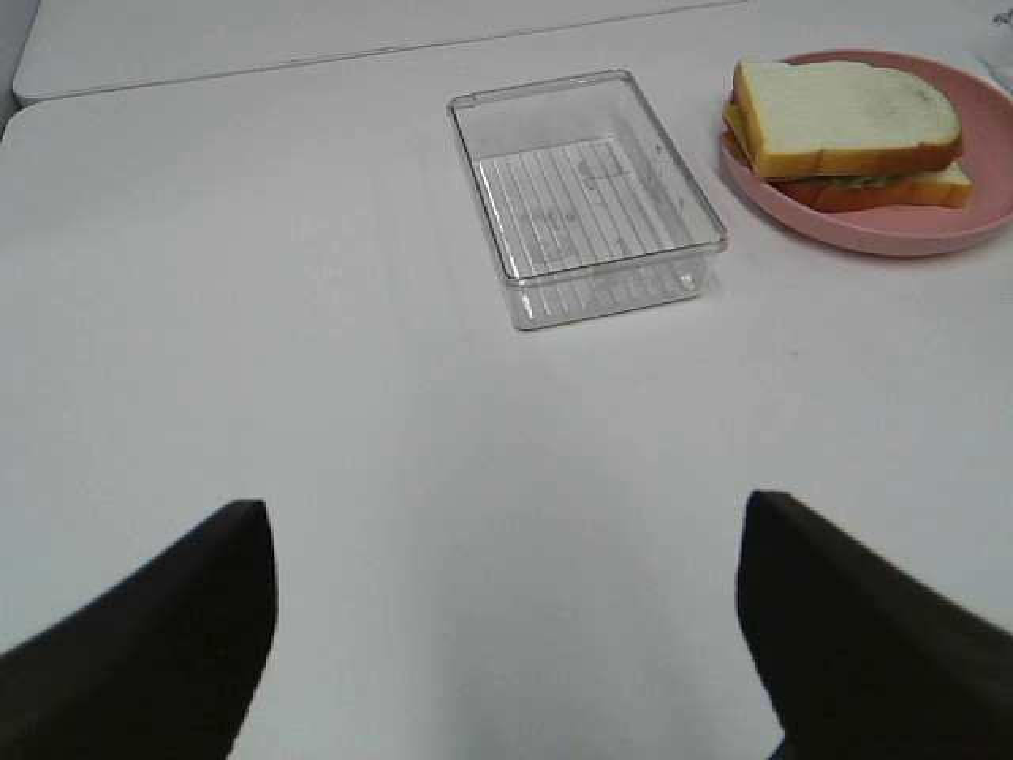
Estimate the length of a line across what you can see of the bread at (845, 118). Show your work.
True size: about 13.4 cm
Edges: (743, 120), (958, 117)
Size in pixels = sqrt((958 - 743)^2 + (120 - 117)^2) = 215 px
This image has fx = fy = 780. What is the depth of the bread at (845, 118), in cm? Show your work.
Depth = focal length * true size / size in pixels = 780 * 13.4 / 215 = 48.6 cm
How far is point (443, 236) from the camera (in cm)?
52.9
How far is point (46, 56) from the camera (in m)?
0.693
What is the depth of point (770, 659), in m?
0.110
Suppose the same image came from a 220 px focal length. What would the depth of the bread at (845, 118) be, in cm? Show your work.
Depth = focal length * true size / size in pixels = 220 * 13.4 / 215 = 13.7 cm
